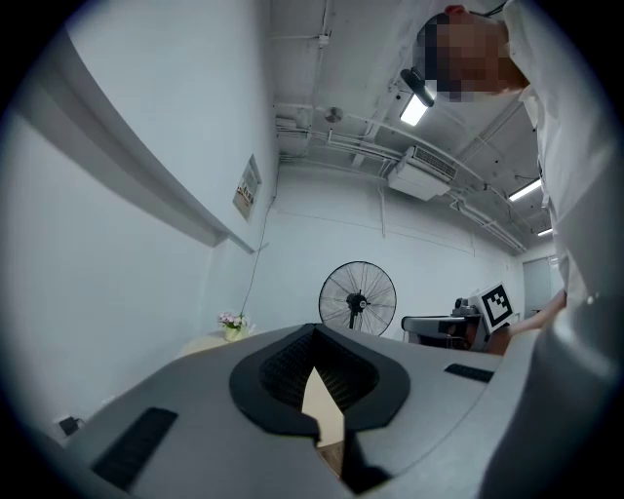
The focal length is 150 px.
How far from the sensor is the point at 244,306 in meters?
1.712

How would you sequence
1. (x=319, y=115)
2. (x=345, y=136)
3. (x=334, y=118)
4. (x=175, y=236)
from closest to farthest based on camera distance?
(x=175, y=236) → (x=334, y=118) → (x=319, y=115) → (x=345, y=136)

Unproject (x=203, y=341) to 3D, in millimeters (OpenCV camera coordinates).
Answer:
(-592, 508, 613)

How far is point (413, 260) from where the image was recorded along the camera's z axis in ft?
6.946

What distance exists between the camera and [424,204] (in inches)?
95.95

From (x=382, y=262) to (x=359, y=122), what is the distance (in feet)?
6.717

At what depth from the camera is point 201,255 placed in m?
0.981

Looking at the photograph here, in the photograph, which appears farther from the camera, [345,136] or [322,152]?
[322,152]

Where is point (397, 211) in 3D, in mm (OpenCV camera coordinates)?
(1484, -639, 2313)

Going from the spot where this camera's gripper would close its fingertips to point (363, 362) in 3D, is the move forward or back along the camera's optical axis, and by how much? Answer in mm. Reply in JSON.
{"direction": "back", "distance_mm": 47}

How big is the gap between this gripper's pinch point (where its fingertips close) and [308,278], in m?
1.822

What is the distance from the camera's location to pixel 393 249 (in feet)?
6.982

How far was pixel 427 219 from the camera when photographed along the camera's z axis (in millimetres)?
2349

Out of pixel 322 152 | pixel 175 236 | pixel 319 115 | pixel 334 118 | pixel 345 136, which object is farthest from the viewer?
pixel 322 152

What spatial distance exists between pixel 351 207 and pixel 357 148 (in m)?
0.921

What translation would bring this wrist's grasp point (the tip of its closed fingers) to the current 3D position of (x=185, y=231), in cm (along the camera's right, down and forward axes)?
(-82.0, -16.4, 66.4)

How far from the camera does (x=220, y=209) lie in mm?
917

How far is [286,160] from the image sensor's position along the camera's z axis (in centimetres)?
223.1

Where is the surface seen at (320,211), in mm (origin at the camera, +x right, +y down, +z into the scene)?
(125, -566, 2166)

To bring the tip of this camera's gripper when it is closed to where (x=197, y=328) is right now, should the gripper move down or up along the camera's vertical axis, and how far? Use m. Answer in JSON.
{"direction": "down", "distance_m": 0.603}

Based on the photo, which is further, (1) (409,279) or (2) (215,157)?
(1) (409,279)

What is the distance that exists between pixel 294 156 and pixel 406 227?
7.273 ft

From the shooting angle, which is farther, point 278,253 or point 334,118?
point 278,253

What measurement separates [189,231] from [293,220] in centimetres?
141.7

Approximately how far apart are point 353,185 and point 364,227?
30.76 inches

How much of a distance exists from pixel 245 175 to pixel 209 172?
637 millimetres

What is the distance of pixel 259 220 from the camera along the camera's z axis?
1821 mm
